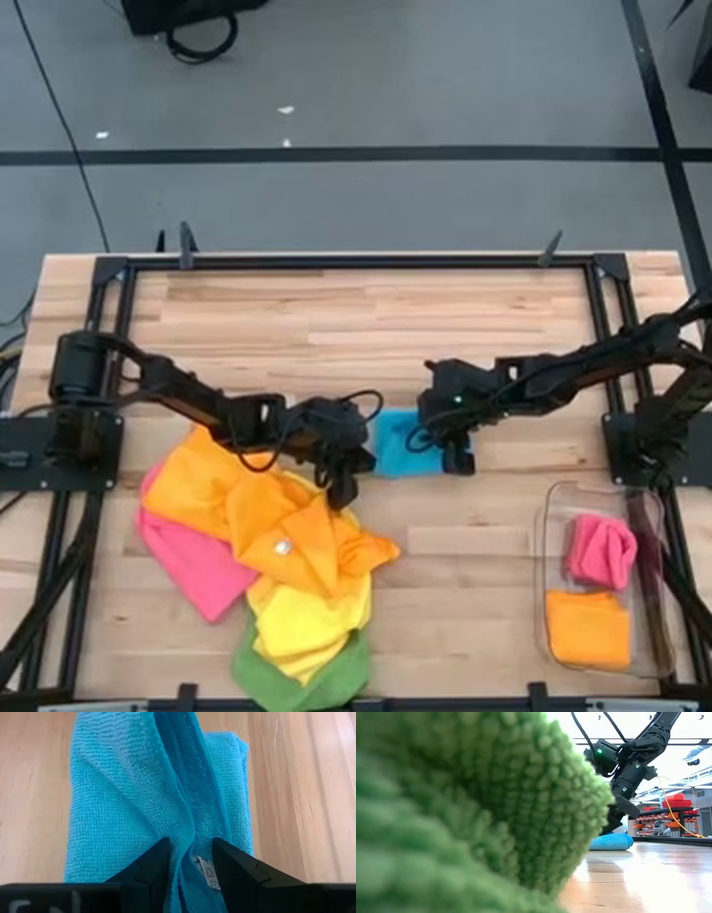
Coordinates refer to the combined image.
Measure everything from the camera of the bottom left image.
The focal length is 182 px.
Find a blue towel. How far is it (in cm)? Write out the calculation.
Location: (186, 832)
Edges: (70, 812), (248, 812)
Size in the image = 248 - 70 = 178 px
True size ~ 10.9 cm
Distance = focal length * true size / size in the image = 182 * 10.9 / 178 = 11.1 cm
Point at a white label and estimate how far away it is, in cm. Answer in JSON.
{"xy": [207, 871], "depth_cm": 10.6}
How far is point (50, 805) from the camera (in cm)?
12.3
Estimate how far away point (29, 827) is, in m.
0.119
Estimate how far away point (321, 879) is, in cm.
11.6
